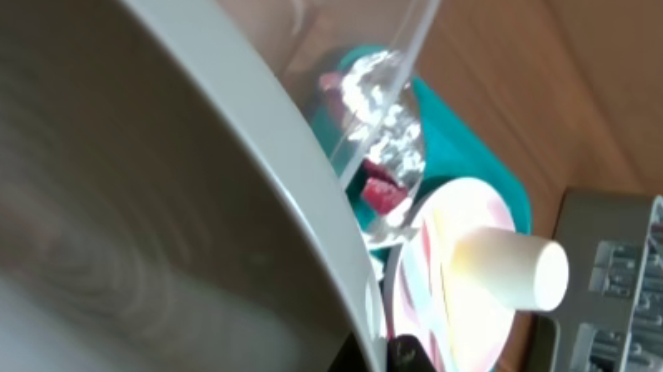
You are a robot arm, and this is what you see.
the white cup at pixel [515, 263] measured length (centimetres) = 9.7
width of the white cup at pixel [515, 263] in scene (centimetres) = 5.9
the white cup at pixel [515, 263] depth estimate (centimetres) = 44.5
